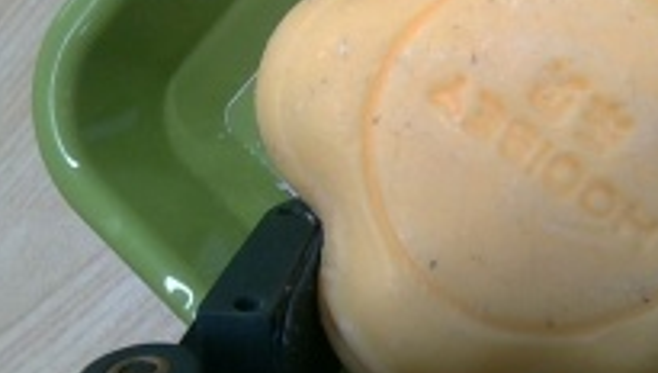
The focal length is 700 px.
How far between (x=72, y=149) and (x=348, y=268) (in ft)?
0.149

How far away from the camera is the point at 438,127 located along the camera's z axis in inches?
2.61

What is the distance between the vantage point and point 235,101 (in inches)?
4.66

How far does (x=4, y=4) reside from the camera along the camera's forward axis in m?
0.152

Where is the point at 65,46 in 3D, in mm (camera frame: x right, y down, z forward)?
(-33, -18, 99)

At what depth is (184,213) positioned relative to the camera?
0.346 ft

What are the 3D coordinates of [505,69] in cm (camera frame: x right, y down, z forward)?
(1.6, -1.1, 6.4)

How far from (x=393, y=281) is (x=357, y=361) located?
12 mm

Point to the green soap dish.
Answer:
(123, 91)

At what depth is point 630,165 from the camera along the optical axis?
63 millimetres

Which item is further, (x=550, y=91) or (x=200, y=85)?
(x=200, y=85)

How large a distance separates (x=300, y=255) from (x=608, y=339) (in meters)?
0.036

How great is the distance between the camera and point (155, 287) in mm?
98

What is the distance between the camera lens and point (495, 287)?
0.066 m

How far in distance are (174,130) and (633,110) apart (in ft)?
0.241

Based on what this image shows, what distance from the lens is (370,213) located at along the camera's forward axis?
0.070 metres

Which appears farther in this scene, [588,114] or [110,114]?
[110,114]

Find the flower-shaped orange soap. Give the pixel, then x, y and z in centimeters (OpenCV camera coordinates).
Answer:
(544,123), at (2.0, -0.6, 6.4)

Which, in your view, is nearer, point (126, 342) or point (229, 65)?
point (229, 65)
